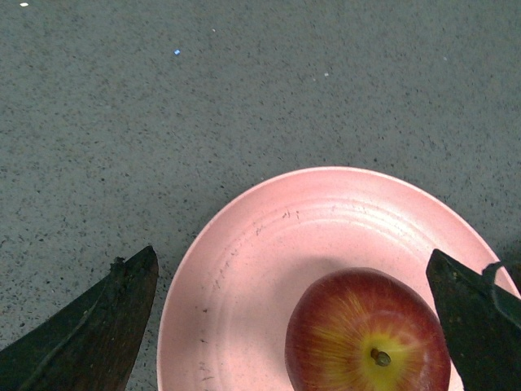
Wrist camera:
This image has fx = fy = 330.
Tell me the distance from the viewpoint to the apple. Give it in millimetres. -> 143mm.
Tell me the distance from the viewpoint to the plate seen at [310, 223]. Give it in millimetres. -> 232mm.
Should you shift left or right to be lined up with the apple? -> Right.
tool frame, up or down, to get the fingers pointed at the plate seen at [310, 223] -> Down.
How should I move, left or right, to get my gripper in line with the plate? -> Right.
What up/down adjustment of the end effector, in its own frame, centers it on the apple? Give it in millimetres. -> Down 55mm.
